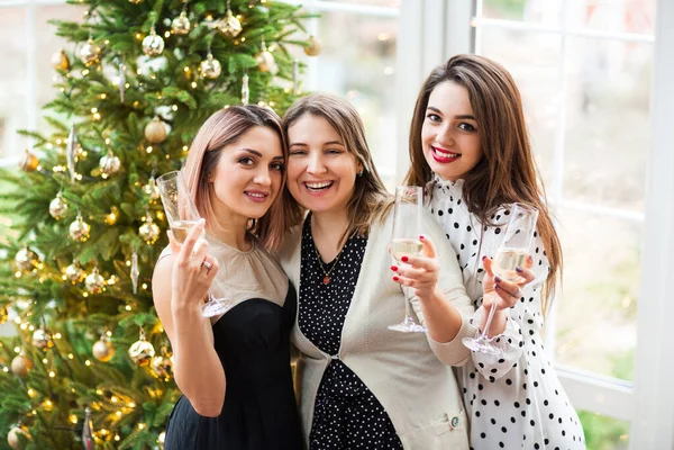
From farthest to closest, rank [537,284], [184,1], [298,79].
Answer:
[298,79] → [184,1] → [537,284]

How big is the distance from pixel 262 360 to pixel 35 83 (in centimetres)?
218

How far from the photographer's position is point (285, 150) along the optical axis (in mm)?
2186

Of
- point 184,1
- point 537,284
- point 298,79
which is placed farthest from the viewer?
point 298,79

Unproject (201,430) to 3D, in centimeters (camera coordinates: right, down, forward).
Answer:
(-34, 51, 214)

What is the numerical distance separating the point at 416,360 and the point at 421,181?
508mm

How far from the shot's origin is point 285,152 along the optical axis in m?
2.19

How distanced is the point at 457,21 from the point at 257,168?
4.80ft

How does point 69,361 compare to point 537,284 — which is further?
point 69,361

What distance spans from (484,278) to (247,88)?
1165mm

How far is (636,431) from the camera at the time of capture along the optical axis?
117 inches

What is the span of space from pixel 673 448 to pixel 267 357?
156 cm

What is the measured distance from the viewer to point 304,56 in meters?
3.79

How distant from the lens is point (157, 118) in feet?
8.96

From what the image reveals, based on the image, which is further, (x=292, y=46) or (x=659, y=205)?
(x=292, y=46)

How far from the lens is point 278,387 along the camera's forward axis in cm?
217

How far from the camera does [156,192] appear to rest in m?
2.66

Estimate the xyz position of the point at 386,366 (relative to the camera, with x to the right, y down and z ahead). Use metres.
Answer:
(0.12, 0.35, 2.14)

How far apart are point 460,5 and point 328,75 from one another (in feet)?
2.57

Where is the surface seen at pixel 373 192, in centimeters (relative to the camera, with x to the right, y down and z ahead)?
(10, -8, 226)

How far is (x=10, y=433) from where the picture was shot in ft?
9.86

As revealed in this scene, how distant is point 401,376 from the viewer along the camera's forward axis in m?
2.13

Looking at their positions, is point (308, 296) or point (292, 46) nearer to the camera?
point (308, 296)
